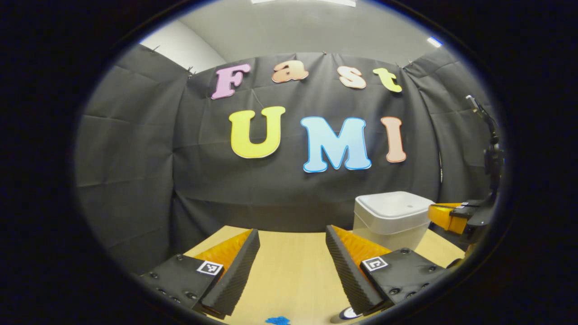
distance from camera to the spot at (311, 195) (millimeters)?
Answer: approximately 752 millimeters
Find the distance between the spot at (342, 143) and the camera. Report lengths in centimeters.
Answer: approximately 75.6 centimeters
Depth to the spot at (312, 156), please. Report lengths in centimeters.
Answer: approximately 75.9 centimeters
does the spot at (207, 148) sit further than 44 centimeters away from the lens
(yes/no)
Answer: yes
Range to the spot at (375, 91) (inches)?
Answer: approximately 29.8 inches
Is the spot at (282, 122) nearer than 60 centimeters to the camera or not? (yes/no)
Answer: no
